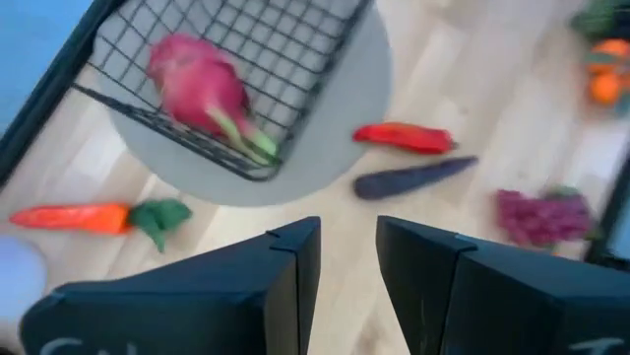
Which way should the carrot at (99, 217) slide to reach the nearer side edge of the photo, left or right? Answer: left
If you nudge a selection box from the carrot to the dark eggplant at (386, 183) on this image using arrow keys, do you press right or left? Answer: right
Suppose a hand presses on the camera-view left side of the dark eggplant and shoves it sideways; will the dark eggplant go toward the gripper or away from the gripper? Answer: away from the gripper
